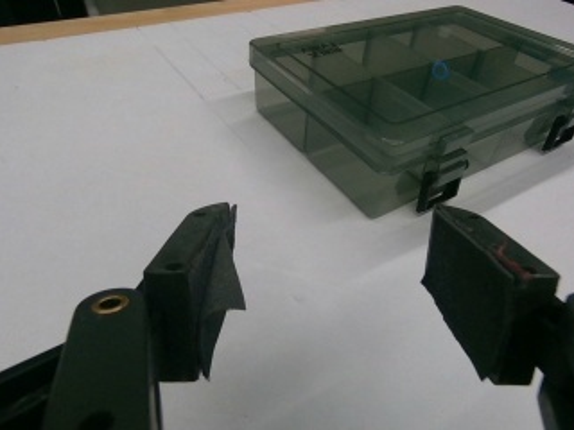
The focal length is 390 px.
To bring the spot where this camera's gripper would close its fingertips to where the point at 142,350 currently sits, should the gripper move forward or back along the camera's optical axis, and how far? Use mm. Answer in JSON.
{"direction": "back", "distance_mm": 57}

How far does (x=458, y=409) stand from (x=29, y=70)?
354 millimetres

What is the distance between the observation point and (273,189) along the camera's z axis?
216mm

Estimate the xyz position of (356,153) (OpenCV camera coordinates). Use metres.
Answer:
(0.033, -0.029, 0.185)

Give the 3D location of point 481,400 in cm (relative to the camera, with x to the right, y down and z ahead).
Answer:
(7.0, 6.7, 13.8)

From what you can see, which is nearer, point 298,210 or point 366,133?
point 366,133

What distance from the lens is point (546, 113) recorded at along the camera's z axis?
0.228 meters

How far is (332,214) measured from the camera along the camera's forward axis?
0.670 feet

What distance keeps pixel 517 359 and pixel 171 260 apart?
67 millimetres

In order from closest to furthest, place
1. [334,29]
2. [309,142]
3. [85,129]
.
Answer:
[309,142] → [85,129] → [334,29]

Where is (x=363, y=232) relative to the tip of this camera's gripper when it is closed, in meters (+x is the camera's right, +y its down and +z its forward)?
(0.027, 0.001, 0.082)

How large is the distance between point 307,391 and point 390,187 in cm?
10.2

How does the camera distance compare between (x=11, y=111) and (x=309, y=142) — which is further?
(x=11, y=111)

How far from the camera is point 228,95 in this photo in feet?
0.940

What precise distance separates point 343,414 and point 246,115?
0.199 meters

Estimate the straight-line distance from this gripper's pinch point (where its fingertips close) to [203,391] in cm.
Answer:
7.1

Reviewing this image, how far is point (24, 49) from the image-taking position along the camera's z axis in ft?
1.068

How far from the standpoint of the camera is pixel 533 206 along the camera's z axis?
8.53 inches

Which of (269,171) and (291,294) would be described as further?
(269,171)

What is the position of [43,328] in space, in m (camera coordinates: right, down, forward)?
(-0.093, 0.044, 0.149)

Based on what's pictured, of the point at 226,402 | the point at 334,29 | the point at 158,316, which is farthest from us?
the point at 334,29

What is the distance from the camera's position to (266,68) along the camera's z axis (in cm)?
23.2

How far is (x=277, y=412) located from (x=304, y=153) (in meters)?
0.149

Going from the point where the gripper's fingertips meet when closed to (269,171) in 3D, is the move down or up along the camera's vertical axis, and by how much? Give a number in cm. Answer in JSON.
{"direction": "up", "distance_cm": 3.3}

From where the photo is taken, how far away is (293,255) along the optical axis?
182 mm

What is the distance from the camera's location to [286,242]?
18.8cm

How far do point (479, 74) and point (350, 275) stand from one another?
7.53 inches
